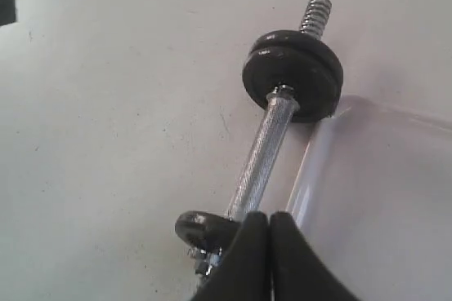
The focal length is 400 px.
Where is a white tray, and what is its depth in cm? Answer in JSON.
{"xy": [405, 201], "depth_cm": 39.1}
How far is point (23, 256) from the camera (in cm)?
40.5
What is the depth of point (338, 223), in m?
0.389
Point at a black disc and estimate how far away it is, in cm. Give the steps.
Pixel: (271, 66)
Edge pixels: (245, 62), (336, 102)
Size in the image = sqrt((336 - 245)^2 + (102 - 62)^2) = 99 px
Real size: about 8.8 cm
Depth = focal length * real size / size in the image = 400 * 8.8 / 99 = 35.6 cm
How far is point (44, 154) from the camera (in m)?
0.448
